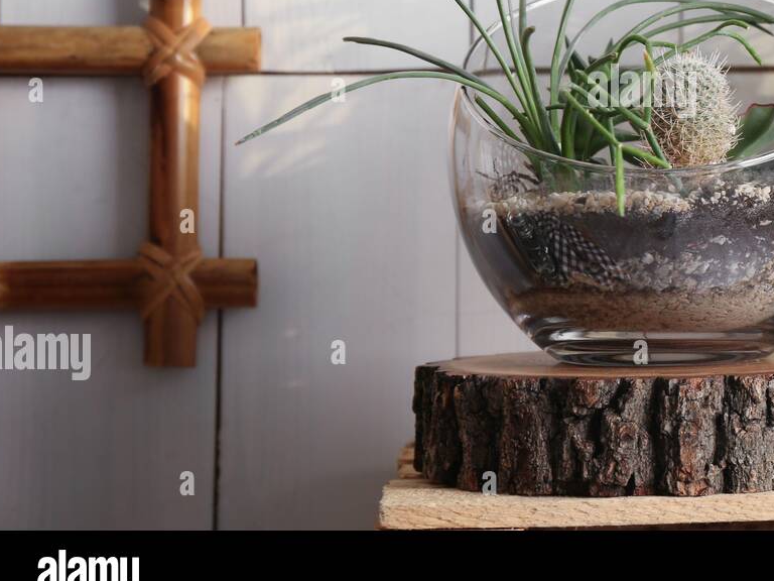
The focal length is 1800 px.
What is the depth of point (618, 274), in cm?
72.9
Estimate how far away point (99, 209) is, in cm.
90.7
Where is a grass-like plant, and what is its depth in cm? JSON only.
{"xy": [579, 75], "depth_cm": 78.4}
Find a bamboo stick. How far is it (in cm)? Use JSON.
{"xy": [175, 167], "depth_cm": 89.2}
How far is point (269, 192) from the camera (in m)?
0.919
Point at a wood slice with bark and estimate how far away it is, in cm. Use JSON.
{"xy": [650, 424], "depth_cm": 70.0}
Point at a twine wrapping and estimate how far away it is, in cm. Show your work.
Position in the image: (170, 280)
Edge pixels: (145, 243), (200, 324)
Apparent size = √((200 − 145)² + (324 − 243)²) = 98 px
True size ≈ 4.8 cm
Distance from the camera = focal length × true size / apparent size = 1800 × 4.8 / 98 = 88.2 cm
